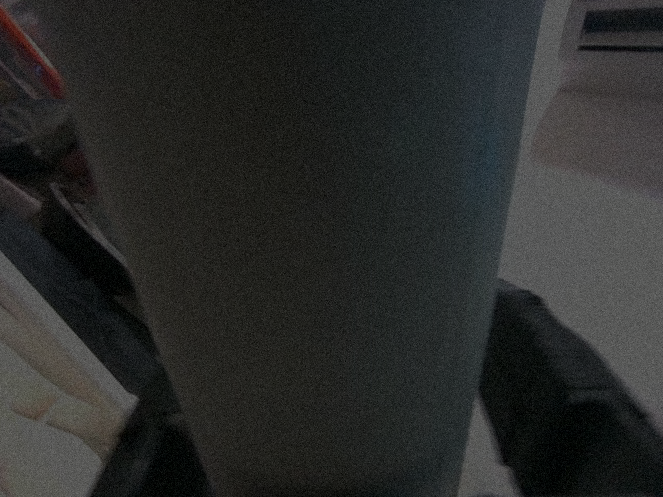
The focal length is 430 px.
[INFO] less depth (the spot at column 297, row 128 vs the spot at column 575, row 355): The spot at column 297, row 128.
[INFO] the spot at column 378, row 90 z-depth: 4.2 centimetres.
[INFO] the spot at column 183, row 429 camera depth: 6.7 centimetres.
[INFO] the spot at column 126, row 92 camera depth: 4.4 centimetres.
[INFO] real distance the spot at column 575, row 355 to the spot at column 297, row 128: 5.3 centimetres.
